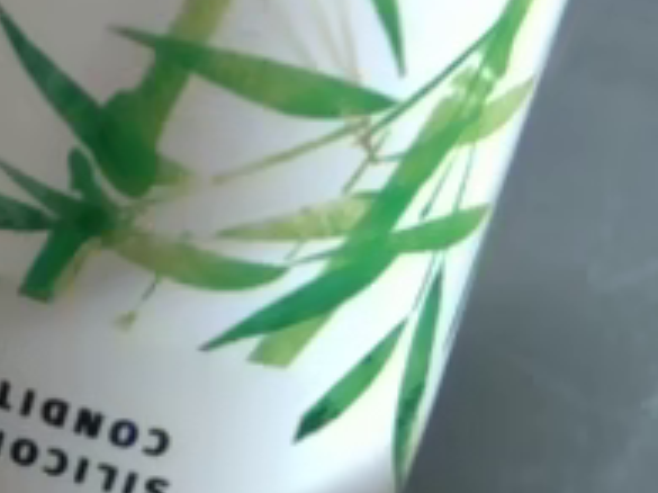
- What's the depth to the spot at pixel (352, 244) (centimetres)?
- Roughly 7.8cm.
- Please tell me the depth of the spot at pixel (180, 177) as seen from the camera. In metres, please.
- Somewhere near 0.072m.
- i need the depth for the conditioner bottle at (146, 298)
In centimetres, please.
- Looks like 7.3cm.
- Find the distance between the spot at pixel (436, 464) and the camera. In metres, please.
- It's 0.138m away.
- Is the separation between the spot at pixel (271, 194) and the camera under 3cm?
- no
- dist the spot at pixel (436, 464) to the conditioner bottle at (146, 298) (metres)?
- Around 0.073m, point to point.
